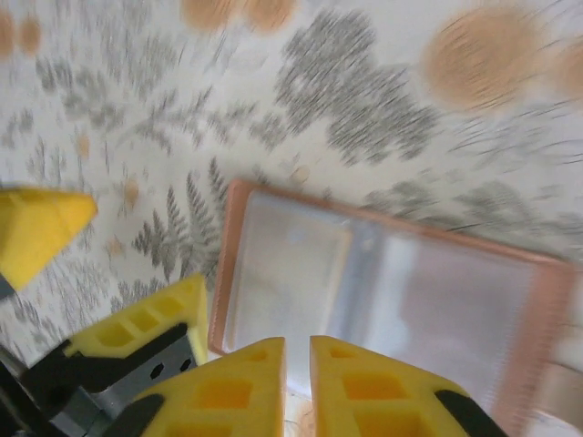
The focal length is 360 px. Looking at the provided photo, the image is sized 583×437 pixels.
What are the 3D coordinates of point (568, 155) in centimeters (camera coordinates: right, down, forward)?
(10.4, -2.4, 13.3)

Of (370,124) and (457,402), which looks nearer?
(457,402)

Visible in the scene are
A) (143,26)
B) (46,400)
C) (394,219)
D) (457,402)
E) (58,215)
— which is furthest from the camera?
(143,26)

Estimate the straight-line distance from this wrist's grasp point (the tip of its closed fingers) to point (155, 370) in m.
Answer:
0.062

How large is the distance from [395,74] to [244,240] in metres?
0.114

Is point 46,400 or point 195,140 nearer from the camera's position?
point 46,400

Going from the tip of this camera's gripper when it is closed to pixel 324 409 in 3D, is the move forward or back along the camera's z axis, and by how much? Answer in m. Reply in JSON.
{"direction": "back", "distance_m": 0.031}

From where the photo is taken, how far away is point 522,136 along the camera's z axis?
139 millimetres

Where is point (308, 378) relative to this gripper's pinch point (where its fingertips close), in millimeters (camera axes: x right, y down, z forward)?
(6, 50, 97)

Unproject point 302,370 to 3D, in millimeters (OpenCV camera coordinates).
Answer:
(5, 82, 191)

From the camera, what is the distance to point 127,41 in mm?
228

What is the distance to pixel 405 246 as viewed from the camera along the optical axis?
16.2 cm

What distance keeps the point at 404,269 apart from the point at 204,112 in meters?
0.140

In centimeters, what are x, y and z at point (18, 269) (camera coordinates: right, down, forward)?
(-14.8, 2.7, 18.9)

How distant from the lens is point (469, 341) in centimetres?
15.3

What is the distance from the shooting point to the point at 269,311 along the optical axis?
0.197 metres

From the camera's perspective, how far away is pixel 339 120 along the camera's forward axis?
0.171m

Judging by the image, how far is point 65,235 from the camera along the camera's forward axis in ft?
0.665

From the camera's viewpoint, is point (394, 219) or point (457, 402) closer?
point (457, 402)

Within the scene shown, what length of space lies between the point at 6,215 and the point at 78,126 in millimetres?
107

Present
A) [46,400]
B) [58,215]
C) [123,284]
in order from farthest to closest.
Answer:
[123,284] > [58,215] > [46,400]

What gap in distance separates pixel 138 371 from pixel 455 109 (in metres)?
0.156

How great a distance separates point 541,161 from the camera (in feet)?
0.448

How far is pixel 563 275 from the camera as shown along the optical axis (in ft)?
0.448

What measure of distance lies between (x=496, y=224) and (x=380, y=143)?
60 mm

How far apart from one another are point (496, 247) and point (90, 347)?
6.21 inches

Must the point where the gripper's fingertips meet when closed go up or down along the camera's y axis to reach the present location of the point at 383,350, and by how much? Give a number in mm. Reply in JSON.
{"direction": "down", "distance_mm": 28}
